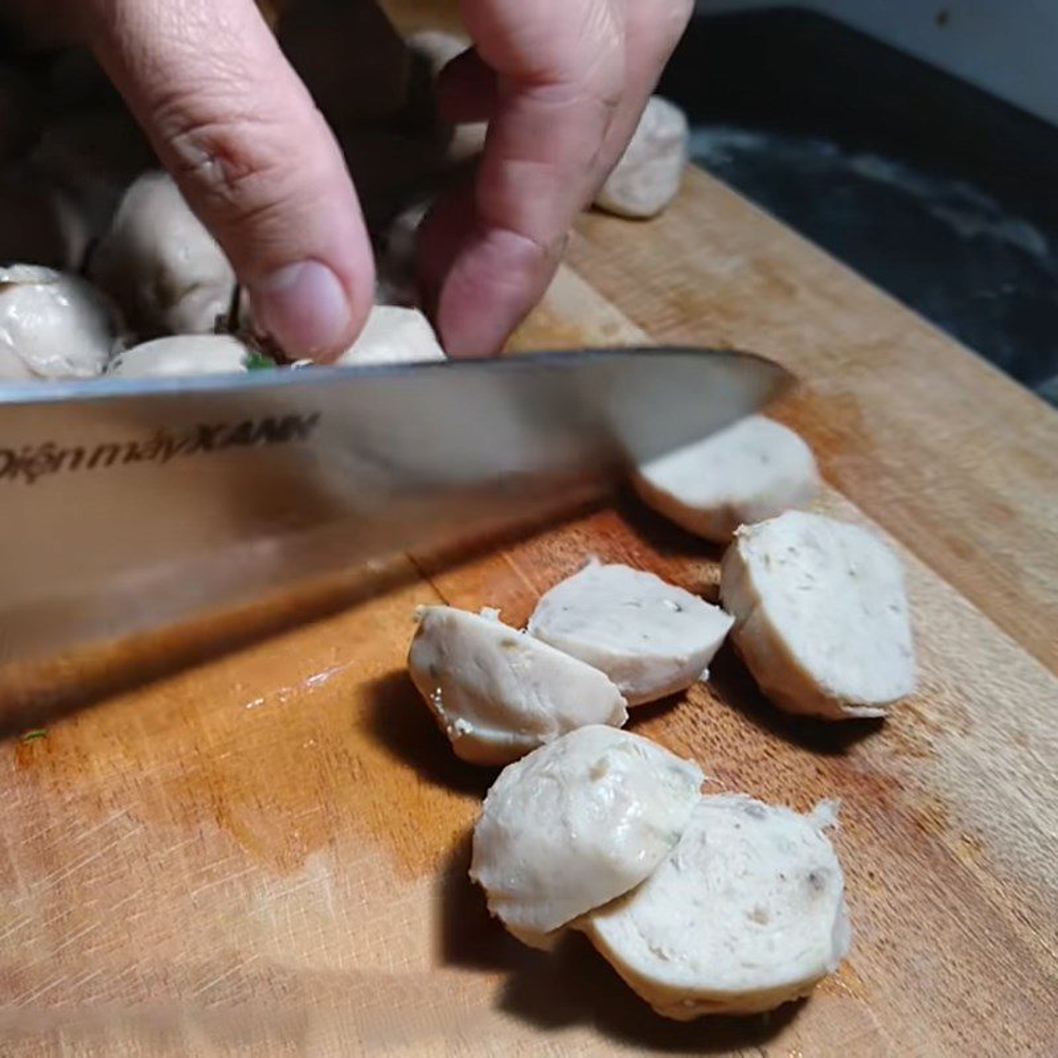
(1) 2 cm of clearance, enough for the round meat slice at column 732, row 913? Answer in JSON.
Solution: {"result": false}
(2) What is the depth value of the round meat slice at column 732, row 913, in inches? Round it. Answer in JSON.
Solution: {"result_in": 10}
